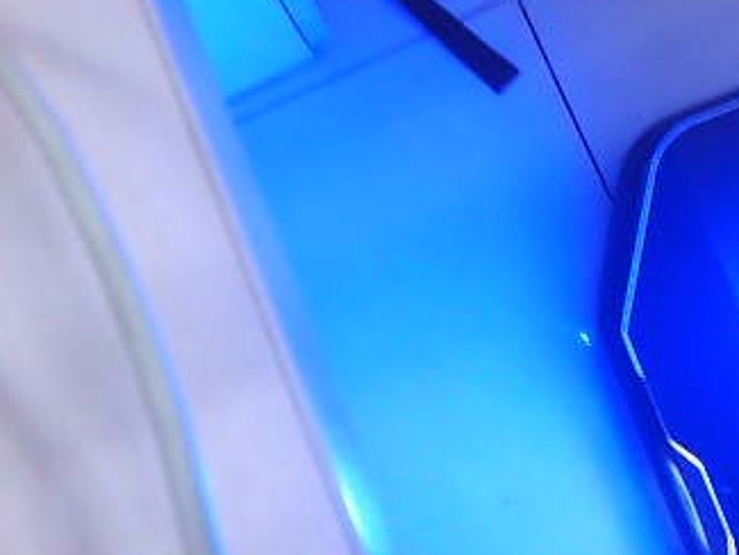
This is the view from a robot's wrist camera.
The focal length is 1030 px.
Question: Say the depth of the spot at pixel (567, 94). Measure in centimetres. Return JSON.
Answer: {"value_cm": 84.2}

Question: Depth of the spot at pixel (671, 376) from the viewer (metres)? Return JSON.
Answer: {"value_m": 0.746}

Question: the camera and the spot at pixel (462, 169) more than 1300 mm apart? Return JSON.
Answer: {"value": false}

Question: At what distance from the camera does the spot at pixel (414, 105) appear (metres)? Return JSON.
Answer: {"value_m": 0.863}

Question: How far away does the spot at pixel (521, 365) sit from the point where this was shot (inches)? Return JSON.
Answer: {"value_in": 32.8}

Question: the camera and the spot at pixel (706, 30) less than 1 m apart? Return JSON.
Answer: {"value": true}

